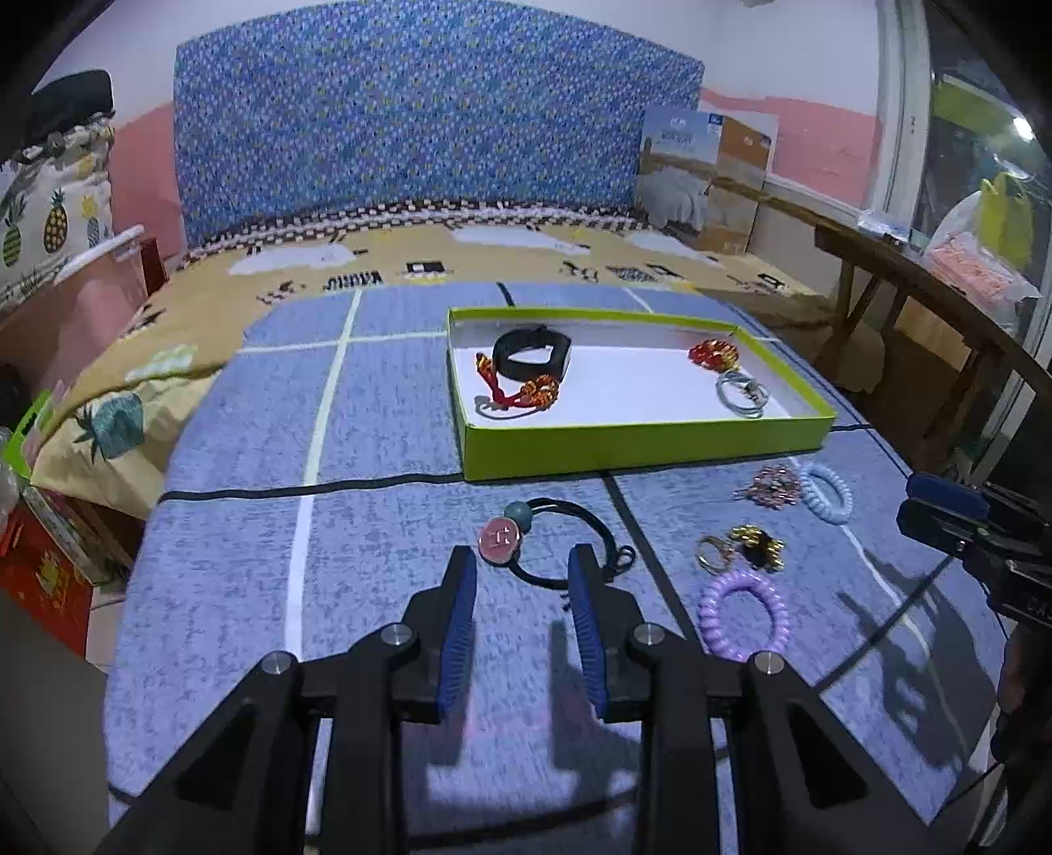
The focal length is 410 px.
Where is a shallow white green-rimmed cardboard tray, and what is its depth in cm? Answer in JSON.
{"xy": [633, 402], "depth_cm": 27.4}
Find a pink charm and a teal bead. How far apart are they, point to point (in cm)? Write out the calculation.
Pink charm: pixel (498, 541), depth ~ 17.2 cm
Teal bead: pixel (520, 512), depth ~ 18.3 cm
Difference in the image plane ~ 1.5 cm
Depth difference = 18.3 - 17.2 = 1.1 cm
Straight-line distance = sqrt(difference in the image plane**2 + depth difference**2) = sqrt(1.5**2 + 1.1**2) = 1.9 cm
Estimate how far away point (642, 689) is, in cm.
6.6
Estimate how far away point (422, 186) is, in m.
1.124
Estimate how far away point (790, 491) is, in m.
0.218
